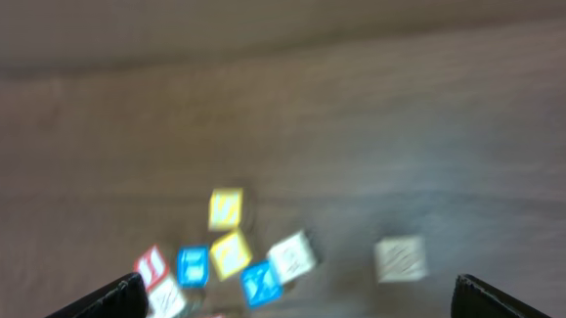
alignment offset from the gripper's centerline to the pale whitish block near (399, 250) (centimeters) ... right: 7.9 / down: 8.5
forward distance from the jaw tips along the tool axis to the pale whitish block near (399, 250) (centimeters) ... 12.9
